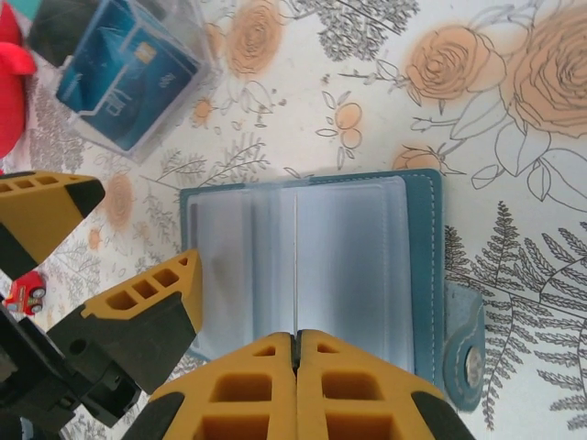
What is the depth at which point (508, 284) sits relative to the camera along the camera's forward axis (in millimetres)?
121

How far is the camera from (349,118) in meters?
0.157

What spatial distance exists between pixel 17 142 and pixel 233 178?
1.315 feet

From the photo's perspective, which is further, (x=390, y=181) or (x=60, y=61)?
(x=60, y=61)

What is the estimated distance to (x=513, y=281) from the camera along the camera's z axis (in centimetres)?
12.0

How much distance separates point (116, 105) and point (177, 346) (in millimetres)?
154

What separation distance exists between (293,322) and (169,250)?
0.118 metres

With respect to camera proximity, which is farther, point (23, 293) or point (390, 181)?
point (23, 293)

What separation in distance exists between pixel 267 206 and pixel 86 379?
0.104 metres

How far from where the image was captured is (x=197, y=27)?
0.690 ft

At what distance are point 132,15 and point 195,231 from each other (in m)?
0.120

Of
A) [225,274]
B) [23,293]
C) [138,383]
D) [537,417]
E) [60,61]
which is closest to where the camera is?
[537,417]

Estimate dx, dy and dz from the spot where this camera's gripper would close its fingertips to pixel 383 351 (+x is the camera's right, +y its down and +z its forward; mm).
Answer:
(35, 18, 48)

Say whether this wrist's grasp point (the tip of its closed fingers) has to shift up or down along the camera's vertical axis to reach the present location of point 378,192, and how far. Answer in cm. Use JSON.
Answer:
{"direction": "up", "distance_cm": 4.5}

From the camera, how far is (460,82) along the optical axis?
0.129m

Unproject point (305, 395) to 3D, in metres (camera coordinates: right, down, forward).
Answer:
(0.002, 0.031, 0.062)

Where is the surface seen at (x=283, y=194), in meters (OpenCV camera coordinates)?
(-0.005, -0.011, 0.170)

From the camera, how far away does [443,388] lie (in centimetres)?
12.7

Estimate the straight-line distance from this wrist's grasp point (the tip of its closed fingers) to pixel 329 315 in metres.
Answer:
0.065

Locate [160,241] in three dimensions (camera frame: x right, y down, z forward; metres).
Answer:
(-0.094, 0.016, 0.252)

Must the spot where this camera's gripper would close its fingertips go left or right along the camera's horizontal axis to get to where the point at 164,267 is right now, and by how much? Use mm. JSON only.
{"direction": "left", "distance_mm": 64}

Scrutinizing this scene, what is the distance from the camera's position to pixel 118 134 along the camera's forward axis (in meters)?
0.245

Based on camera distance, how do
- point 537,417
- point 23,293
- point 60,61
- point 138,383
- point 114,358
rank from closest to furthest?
point 537,417 → point 114,358 → point 138,383 → point 60,61 → point 23,293

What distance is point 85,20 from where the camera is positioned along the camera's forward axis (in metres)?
0.206

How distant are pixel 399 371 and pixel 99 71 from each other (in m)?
0.231

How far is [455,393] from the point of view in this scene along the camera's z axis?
0.126 metres

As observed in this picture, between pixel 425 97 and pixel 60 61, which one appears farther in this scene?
pixel 60 61
